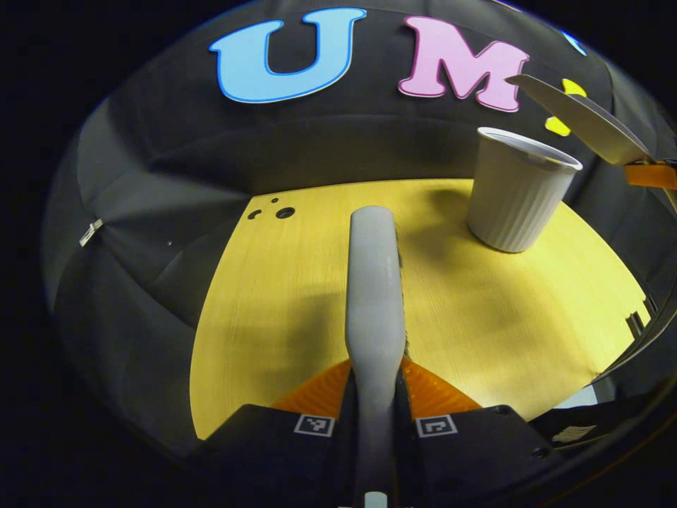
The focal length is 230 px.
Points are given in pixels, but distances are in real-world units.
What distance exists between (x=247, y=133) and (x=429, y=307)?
1.979ft

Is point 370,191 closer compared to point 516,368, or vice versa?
point 516,368

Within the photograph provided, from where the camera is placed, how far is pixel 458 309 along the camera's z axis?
31.8 centimetres

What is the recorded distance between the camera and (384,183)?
26.14 inches

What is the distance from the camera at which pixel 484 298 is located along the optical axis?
0.323 m

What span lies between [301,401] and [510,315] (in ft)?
1.209

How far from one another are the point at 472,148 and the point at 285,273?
0.660 m

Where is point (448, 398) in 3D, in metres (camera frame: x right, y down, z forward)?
(0.050, 0.081, 0.079)

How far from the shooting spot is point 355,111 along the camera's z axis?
455 mm

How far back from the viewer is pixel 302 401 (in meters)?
0.087

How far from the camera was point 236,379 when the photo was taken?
27.2 centimetres

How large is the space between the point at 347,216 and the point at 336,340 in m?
0.345

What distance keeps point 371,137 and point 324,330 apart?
53.1 cm

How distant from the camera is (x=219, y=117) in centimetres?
39.5

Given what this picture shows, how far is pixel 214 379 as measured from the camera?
0.889 ft

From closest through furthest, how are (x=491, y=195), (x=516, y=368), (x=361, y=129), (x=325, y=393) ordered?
(x=325, y=393), (x=516, y=368), (x=491, y=195), (x=361, y=129)

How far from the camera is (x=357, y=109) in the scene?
1.463 ft

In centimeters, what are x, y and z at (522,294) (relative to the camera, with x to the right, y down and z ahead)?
(33.6, 8.6, 30.8)

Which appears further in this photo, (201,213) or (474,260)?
(201,213)

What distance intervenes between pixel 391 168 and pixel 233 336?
2.034 ft

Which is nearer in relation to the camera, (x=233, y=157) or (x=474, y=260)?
(x=474, y=260)

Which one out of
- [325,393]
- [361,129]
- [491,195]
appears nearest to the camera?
[325,393]

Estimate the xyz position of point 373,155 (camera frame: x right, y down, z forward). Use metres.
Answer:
(0.088, -0.314, 0.572)
